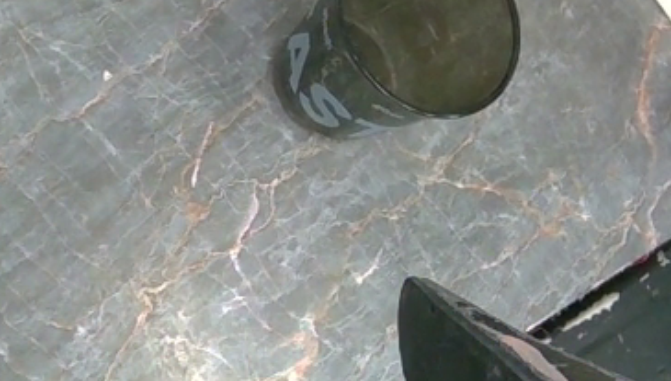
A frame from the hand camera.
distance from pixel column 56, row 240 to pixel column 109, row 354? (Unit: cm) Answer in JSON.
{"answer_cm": 5.7}
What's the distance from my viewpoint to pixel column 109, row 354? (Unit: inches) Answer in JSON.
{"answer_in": 13.6}
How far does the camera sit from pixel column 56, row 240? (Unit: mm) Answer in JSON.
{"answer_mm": 342}
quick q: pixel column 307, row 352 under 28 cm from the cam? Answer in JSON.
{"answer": false}
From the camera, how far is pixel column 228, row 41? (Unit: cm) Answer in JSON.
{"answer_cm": 40.3}
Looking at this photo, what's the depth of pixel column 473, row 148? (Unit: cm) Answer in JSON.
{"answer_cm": 46.2}
